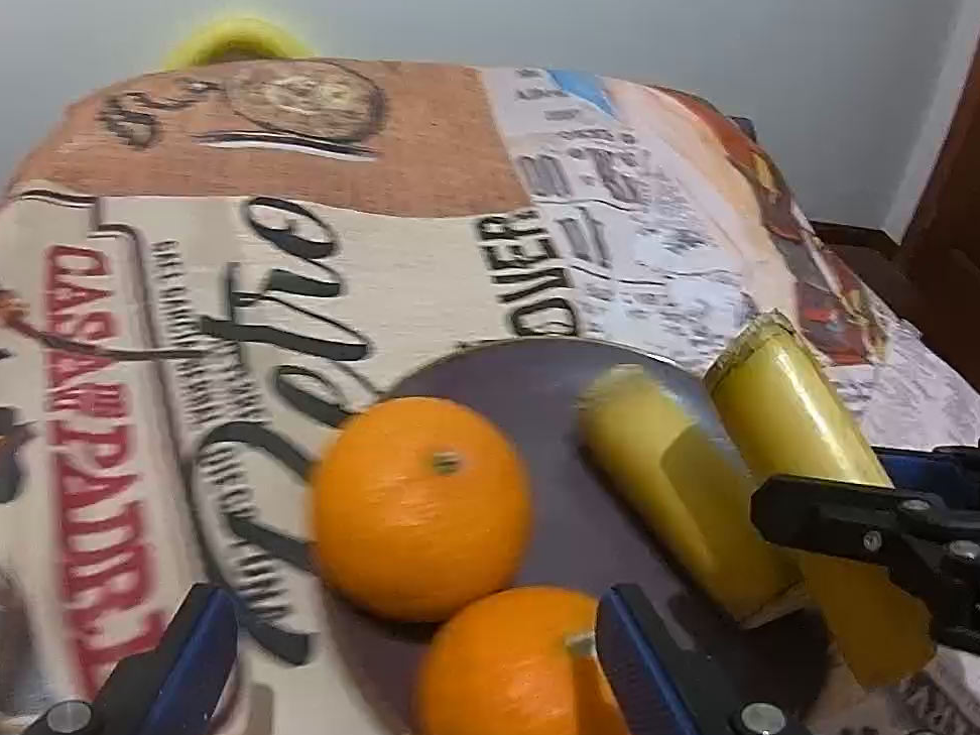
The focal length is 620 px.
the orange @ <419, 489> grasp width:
61 mm
